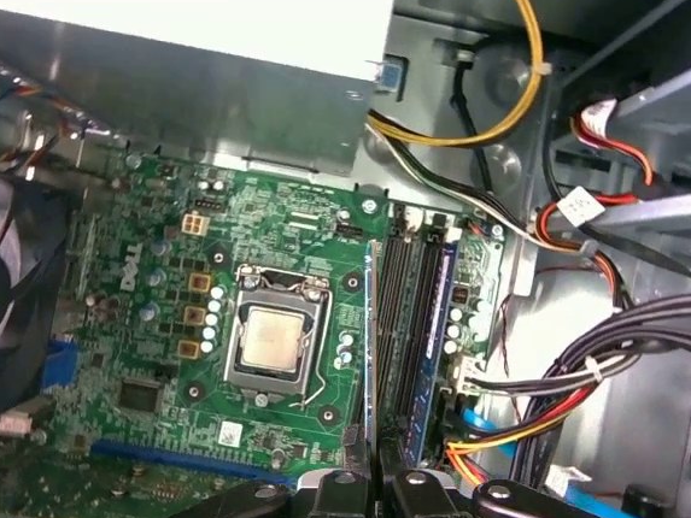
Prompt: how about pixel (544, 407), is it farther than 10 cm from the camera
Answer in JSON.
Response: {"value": true}

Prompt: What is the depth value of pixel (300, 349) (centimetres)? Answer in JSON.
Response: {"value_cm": 25.9}

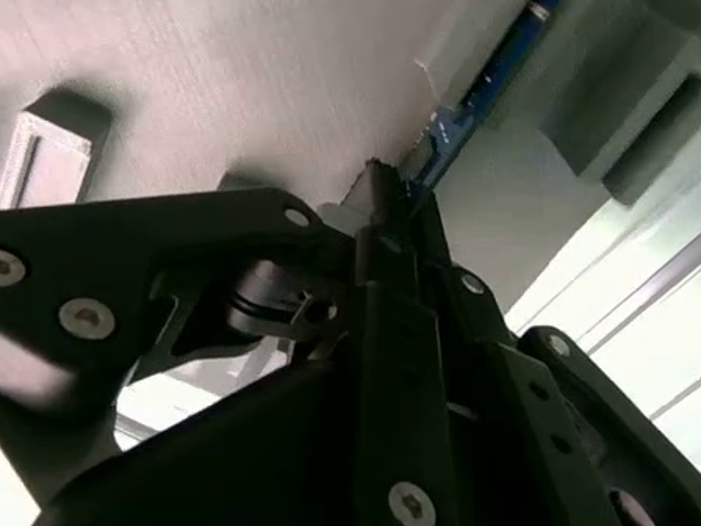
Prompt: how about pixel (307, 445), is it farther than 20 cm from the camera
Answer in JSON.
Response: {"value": false}

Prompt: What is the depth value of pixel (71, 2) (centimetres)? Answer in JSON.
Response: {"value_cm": 13.7}

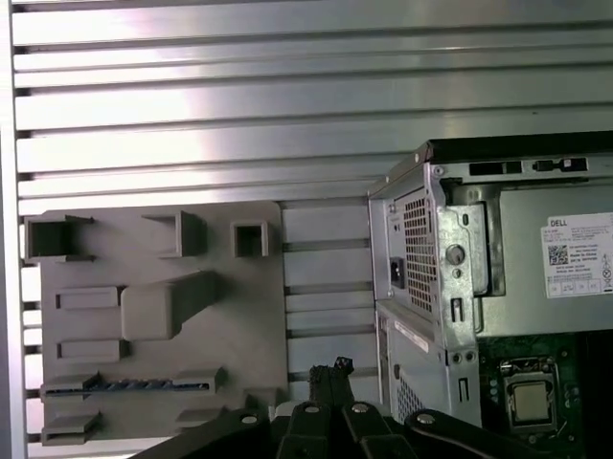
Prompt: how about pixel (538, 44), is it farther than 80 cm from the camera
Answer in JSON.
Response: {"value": false}

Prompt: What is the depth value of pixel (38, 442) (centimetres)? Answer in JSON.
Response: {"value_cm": 34.1}

